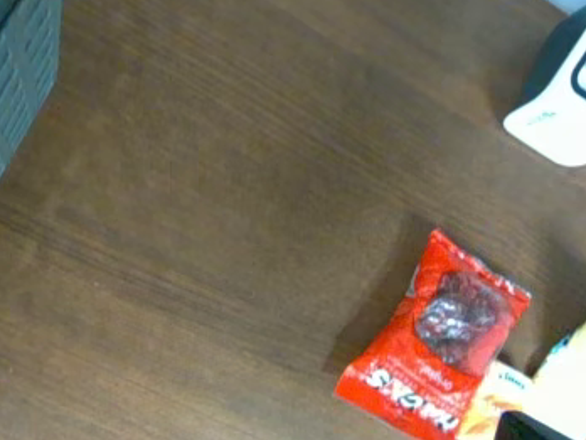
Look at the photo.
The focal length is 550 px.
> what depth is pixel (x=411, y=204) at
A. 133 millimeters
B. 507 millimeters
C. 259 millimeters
B.
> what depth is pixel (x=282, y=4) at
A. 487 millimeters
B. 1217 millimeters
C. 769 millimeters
A.
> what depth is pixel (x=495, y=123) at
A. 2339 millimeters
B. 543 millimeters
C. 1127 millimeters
B.
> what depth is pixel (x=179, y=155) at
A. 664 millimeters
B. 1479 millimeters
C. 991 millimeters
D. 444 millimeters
D.
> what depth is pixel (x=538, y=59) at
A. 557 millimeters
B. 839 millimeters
A.
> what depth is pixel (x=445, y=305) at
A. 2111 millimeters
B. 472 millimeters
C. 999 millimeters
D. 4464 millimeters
B.
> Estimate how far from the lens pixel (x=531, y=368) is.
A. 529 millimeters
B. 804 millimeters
A.
